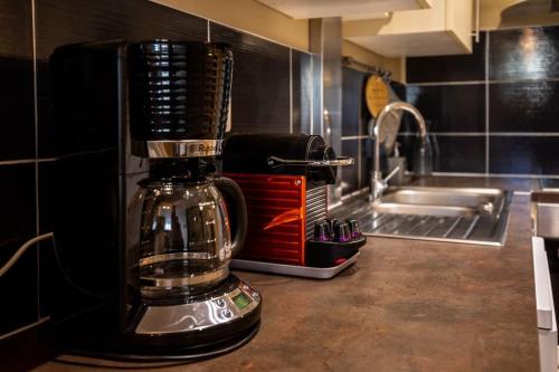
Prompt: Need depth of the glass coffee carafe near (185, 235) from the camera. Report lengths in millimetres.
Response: 1117 mm

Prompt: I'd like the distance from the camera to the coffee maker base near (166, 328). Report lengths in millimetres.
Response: 1045 mm

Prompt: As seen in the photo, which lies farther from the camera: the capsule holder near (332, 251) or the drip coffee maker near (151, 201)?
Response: The capsule holder

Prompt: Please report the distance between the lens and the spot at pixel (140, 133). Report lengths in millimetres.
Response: 1056 mm

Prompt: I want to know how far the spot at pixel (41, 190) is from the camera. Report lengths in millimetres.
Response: 1173 mm

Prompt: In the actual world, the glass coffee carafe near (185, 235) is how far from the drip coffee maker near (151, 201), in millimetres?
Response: 59 mm

